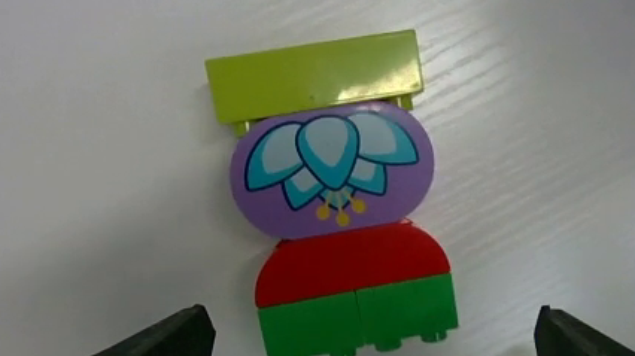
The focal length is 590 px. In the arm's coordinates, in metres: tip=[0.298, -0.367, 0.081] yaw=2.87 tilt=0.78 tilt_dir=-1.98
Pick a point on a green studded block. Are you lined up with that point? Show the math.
Green studded block: pixel (416, 307)
Going straight down, the gripper lands at: (360, 294)
Offset right in the picture ~ 0.018 m
Offset up in the picture ~ -0.005 m
Picture right, in the arm's axes = (cos(yaw), sin(yaw)) = (cos(2.87), sin(2.87)) = (-0.963, 0.268)
Picture up, in the arm's axes = (-sin(yaw), cos(yaw)) = (-0.268, -0.963)
Move = offset right * picture right + offset up * picture up = 0.018 * (-0.963, 0.268) + (-0.005) * (-0.268, -0.963) = (-0.016, 0.010) m
New position = tip + move = (0.298, -0.367) + (-0.016, 0.010) = (0.282, -0.357) m
Distance to move = sqrt((-0.016)**2 + 0.010**2) = 0.019 m
Lined up (within 0.02 m)? 0.019 < 0.02, so yes
